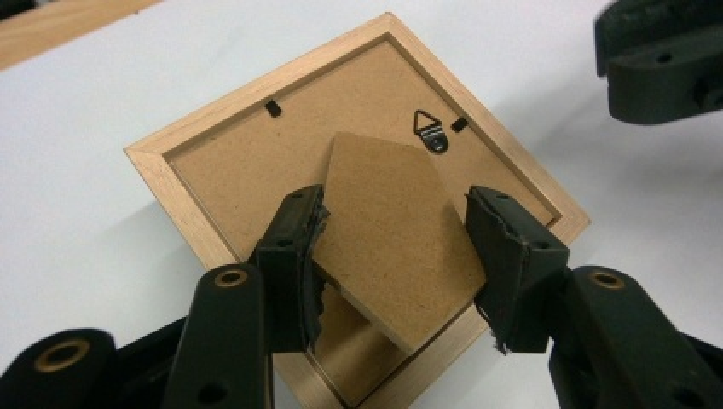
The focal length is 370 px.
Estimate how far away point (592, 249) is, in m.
0.163
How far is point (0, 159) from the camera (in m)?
0.190
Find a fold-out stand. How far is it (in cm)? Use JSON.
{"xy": [387, 247], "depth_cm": 8.8}
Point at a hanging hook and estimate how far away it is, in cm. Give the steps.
Pixel: (432, 132)
Opposite edges: (415, 115), (447, 148)
Apparent span = √((447 - 415)² + (148 - 115)²) = 46 px
Actual span ≈ 1.8 cm
Depth = focal length × actual span / apparent span = 370 × 1.8 / 46 = 14.5 cm
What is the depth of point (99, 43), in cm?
23.6
